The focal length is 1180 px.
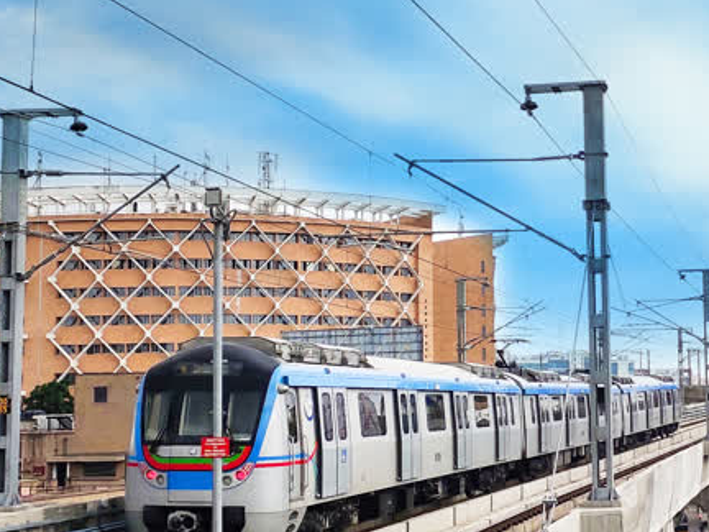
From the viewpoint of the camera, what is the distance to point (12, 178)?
1994 cm

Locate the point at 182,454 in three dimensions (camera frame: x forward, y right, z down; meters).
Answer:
(17.43, -2.55, 2.80)

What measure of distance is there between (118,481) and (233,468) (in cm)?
3521

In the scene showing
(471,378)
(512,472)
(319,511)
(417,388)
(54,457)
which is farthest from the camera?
(54,457)

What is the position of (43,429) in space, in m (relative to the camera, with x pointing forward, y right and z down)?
(60.45, -16.12, 8.48)

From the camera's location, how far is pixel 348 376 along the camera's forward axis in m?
20.5

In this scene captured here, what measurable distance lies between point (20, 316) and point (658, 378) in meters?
48.8

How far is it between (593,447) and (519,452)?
12.2 m

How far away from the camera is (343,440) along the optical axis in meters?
19.9

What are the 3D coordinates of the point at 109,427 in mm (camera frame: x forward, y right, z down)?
(57527, -12069, 7966)

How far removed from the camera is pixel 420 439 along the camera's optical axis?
24.1 meters

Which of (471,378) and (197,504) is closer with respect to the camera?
(197,504)

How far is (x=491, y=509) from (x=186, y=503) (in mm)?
9820

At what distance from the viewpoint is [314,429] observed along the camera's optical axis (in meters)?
18.6

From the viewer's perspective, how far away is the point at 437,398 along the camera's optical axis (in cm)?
2533

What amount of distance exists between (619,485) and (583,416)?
57.2ft

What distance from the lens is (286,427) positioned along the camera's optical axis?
694 inches

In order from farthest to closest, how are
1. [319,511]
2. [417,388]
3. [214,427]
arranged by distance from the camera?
[417,388] → [319,511] → [214,427]

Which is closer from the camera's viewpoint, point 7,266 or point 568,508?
point 7,266

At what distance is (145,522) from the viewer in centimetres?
1761

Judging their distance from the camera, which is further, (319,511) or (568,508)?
(568,508)

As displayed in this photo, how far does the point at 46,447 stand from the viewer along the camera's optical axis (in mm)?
57152

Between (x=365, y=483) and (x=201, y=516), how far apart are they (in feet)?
14.4
